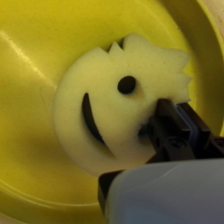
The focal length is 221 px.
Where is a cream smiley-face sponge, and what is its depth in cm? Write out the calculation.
Position in the image: (103, 74)
Endpoints: (76, 164), (154, 45)
Span in pixels = sqrt((154 - 76)^2 + (164 - 45)^2) = 142 px
Real span ≈ 10.6 cm
Distance from the camera = focal length * real span / span in pixels = 221 * 10.6 / 142 = 16.5 cm
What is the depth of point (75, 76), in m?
0.162
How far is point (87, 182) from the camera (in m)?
0.229
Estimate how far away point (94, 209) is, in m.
0.236
